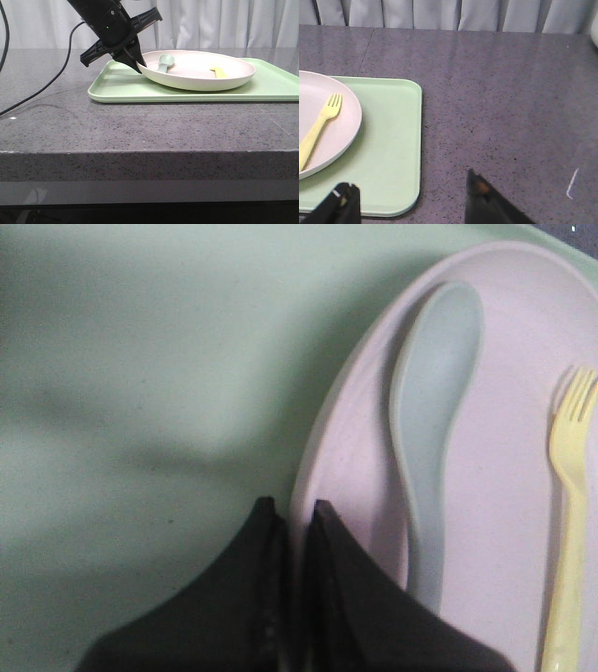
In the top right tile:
Is the tray near (x=390, y=155) at a distance of less than 10 cm from the tips of the gripper fingers? (Y/N)
N
